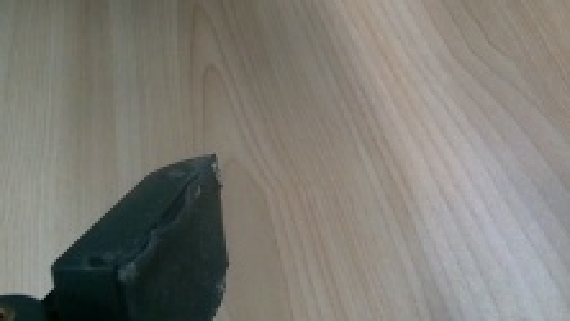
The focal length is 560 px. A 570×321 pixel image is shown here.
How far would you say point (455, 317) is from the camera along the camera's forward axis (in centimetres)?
17.8

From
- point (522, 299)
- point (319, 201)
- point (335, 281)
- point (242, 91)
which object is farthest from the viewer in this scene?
point (242, 91)

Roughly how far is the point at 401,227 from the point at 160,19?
17.9cm

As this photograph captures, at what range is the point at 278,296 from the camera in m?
0.198

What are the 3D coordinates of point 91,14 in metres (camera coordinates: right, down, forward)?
(-0.102, -0.079, 0.321)

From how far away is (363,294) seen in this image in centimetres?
19.1

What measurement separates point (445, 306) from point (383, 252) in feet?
0.096

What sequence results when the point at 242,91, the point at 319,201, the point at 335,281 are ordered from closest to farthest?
the point at 335,281 < the point at 319,201 < the point at 242,91

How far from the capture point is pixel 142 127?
0.860 ft

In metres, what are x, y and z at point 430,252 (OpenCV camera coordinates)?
(0.052, 0.033, 0.193)

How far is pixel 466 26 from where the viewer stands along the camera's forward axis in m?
0.256

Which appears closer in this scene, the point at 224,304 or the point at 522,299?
the point at 522,299

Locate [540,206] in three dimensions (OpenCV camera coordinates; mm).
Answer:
(94, 17, 193)

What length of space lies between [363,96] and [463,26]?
63mm

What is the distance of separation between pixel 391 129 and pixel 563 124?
7.0 cm

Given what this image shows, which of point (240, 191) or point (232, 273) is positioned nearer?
point (232, 273)

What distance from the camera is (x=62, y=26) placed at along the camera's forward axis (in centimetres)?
31.9

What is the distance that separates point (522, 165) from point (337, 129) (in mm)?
77

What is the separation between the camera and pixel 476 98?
22.9cm

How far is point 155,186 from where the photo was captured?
0.088m

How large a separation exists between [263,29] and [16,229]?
14.0 cm

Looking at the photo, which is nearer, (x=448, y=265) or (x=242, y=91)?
(x=448, y=265)

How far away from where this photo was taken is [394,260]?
19.5cm
